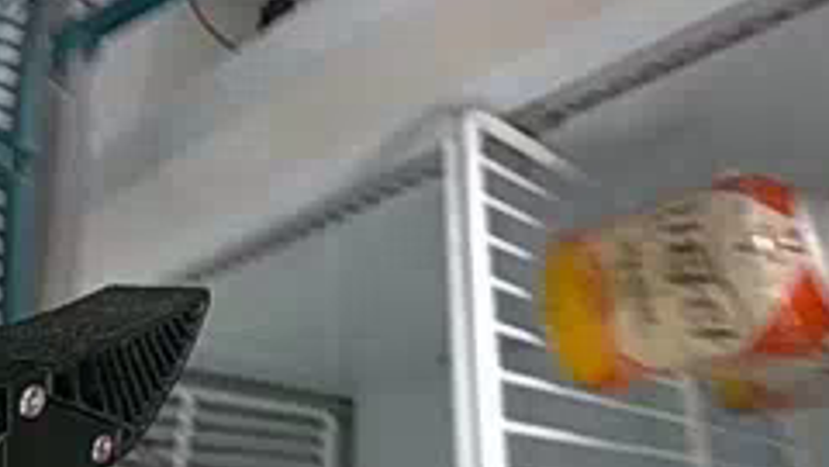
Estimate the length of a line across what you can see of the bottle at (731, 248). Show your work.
True size ≈ 6.0 cm
Opposite edges: (721, 182), (750, 360)
Apparent size = √((750 - 721)² + (360 - 182)²) = 180 px
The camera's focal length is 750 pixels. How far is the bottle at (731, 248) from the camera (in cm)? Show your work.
Depth = focal length · true size / apparent size = 750 · 6.0 / 180 = 25.0 cm
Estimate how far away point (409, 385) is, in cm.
75.4
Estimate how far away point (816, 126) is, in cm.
35.3
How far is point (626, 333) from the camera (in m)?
0.264
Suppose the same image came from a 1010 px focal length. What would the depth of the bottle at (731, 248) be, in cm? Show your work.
Depth = focal length · true size / apparent size = 1010 · 6.0 / 180 = 33.7 cm
